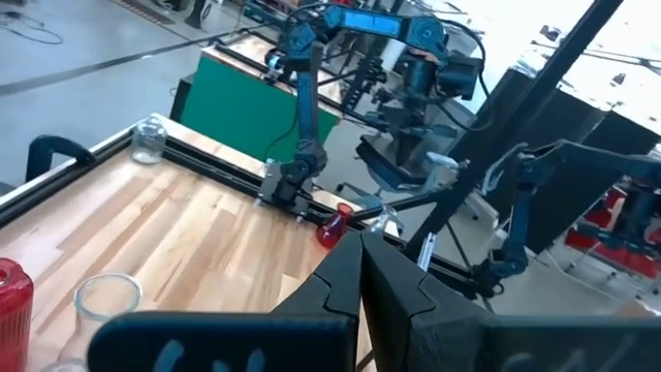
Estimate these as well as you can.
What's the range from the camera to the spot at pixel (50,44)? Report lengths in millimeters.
Roughly 2751 millimeters
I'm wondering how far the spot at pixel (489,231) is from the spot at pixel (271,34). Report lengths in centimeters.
Roughly 313.8 centimeters
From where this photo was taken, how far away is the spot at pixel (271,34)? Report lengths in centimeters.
Roughly 261.6 centimeters
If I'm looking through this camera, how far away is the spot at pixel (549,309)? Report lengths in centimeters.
Roughly 305.3 centimeters
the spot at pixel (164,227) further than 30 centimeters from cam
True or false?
True
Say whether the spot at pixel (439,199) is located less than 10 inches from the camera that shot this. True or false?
False
